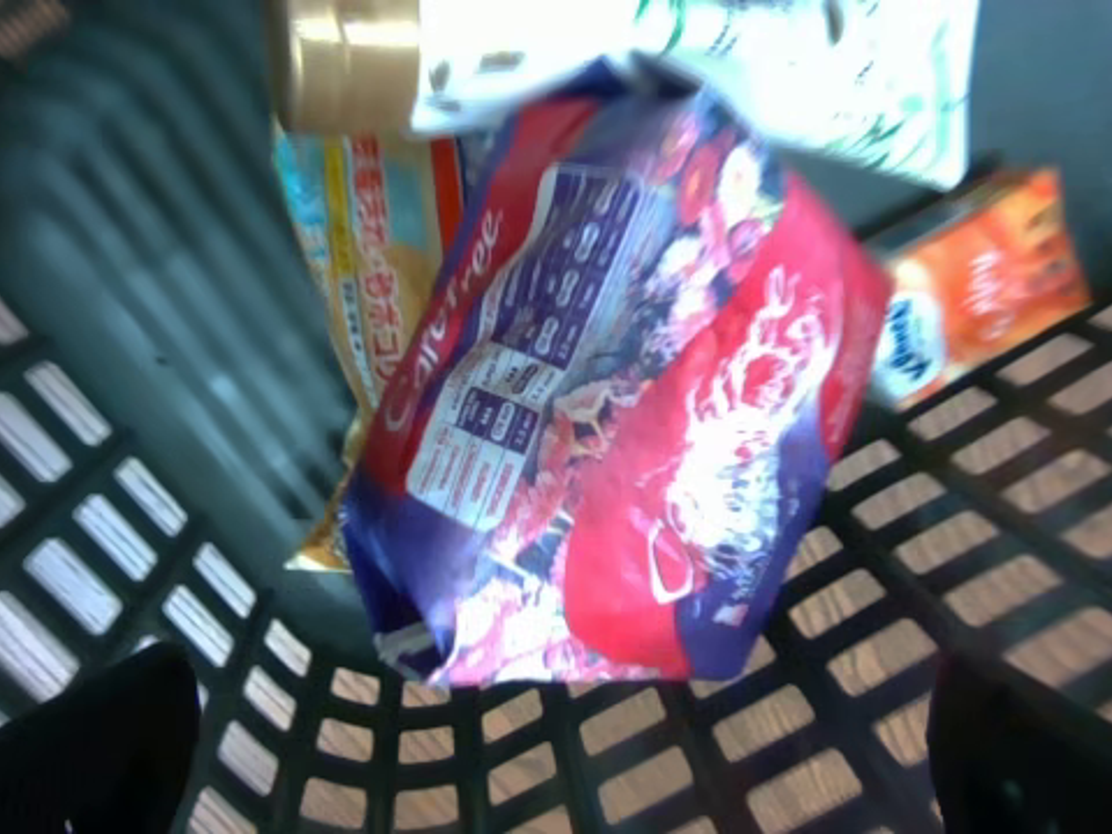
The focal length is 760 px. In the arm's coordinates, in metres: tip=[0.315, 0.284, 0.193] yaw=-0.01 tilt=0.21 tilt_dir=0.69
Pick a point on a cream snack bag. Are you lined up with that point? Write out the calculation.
Cream snack bag: pixel (369, 186)
Spot straight below the gripper: (501, 508)
Offset right in the image ≈ -0.026 m
Offset up in the image ≈ 0.058 m
Image right, in the arm's axes = (cos(yaw), sin(yaw)) = (cos(-0.01), sin(-0.01)) = (1.000, -0.010)
Image up, in the arm's axes = (-sin(yaw), cos(yaw)) = (0.010, 1.000)
Move = offset right * image right + offset up * image up = -0.026 * (1.000, -0.010) + 0.058 * (0.010, 1.000) = (-0.025, 0.058) m
Goal = tip + move = (0.315, 0.284) + (-0.025, 0.058) = (0.290, 0.342) m
Distance to move = sqrt((-0.025)^2 + 0.058^2) = 0.063 m
Lined up (within 0.02 m)? 0.063 >= 0.02, so no
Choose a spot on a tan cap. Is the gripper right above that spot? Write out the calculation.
Tan cap: pixel (344, 42)
Spot straight below the gripper: (501, 508)
Offset right in the image ≈ -0.028 m
Offset up in the image ≈ 0.088 m
Image right, in the arm's axes = (cos(yaw), sin(yaw)) = (cos(-0.01), sin(-0.01)) = (1.000, -0.010)
Image up, in the arm's axes = (-sin(yaw), cos(yaw)) = (0.010, 1.000)
Move = offset right * image right + offset up * image up = -0.028 * (1.000, -0.010) + 0.088 * (0.010, 1.000) = (-0.027, 0.088) m
Goal = tip + move = (0.315, 0.284) + (-0.027, 0.088) = (0.288, 0.372) m
Distance to move = sqrt((-0.027)^2 + 0.088^2) = 0.092 m
Lined up (within 0.02 m)? 0.092 >= 0.02, so no
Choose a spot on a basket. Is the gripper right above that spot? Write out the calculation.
Basket: pixel (79, 406)
Spot straight below the gripper: (501, 508)
Offset right in the image ≈ -0.114 m
Offset up in the image ≈ -0.005 m, ignoring height (the point only appears above the landing spot because of the viewpoint)
Image right, in the arm's axes = (cos(yaw), sin(yaw)) = (cos(-0.01), sin(-0.01)) = (1.000, -0.010)
Image up, in the arm's axes = (-sin(yaw), cos(yaw)) = (0.010, 1.000)
Move = offset right * image right + offset up * image up = -0.114 * (1.000, -0.010) + (-0.005) * (0.010, 1.000) = (-0.114, -0.004) m
Goal = tip + move = (0.315, 0.284) + (-0.114, -0.004) = (0.201, 0.280) m
Distance to move = sqrt((-0.114)^2 + (-0.004)^2) = 0.114 m
Lined up (within 0.02 m)? 0.114 >= 0.02, so no
